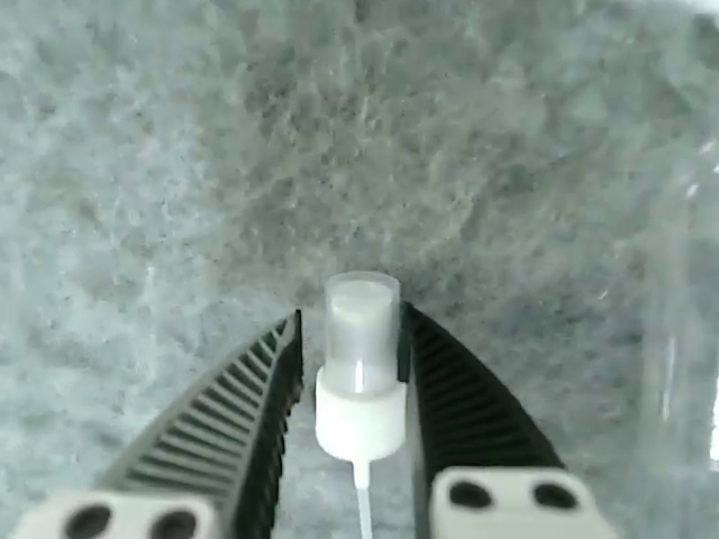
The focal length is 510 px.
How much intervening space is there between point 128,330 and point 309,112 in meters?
0.072

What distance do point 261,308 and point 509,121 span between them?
0.074 meters

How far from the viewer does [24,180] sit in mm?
118

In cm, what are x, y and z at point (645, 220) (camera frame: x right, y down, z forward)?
(6.8, -1.3, 12.0)

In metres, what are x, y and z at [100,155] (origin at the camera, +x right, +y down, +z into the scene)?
(-0.059, -0.027, 0.116)

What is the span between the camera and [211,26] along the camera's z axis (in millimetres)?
107

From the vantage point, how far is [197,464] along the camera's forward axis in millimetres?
84

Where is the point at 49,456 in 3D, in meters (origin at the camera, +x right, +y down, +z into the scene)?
(-0.088, 0.052, 0.144)

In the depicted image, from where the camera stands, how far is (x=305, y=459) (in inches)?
5.63

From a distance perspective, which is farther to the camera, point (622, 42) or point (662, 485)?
point (662, 485)

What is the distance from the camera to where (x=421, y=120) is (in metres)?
0.113

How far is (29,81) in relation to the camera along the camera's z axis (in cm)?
11.1

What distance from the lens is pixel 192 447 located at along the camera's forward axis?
3.43 inches

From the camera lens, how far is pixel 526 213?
12.0 centimetres

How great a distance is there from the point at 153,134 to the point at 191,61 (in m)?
0.018

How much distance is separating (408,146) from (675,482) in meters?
0.123

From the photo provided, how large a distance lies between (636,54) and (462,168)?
0.139 feet

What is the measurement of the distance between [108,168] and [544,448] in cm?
10.8

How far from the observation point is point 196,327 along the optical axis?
0.426 ft

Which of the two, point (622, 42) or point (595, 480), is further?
point (595, 480)
